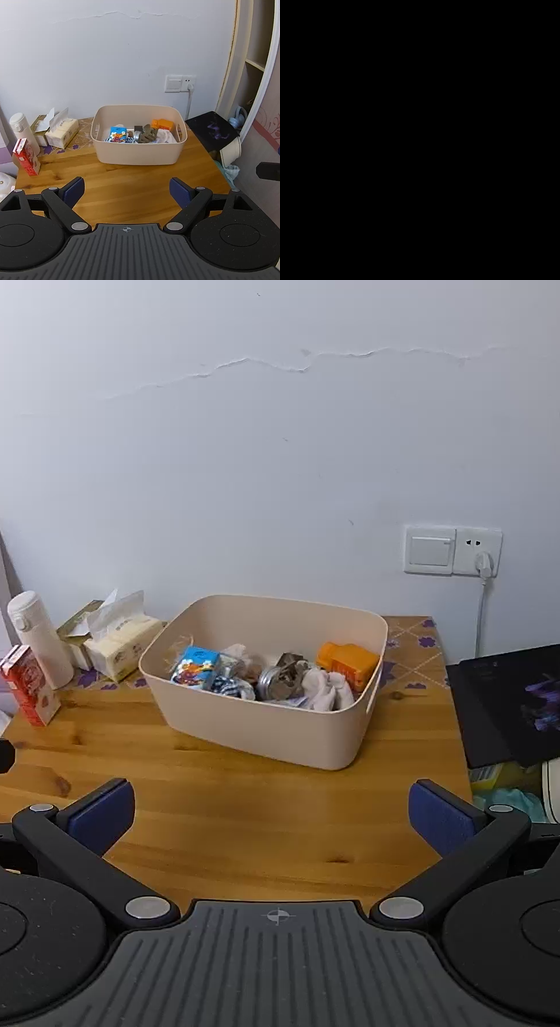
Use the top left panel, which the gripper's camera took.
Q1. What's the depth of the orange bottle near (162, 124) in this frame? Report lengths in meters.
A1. 0.606 m

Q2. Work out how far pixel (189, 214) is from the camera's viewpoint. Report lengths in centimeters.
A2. 7.2 cm

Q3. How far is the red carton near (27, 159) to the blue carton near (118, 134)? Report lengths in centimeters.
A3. 30.3 cm

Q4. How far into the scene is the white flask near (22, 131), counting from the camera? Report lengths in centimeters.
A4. 44.5 cm

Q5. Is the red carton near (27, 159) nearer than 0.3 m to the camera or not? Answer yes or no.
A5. No

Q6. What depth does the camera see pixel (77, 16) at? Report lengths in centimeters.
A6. 42.8 cm

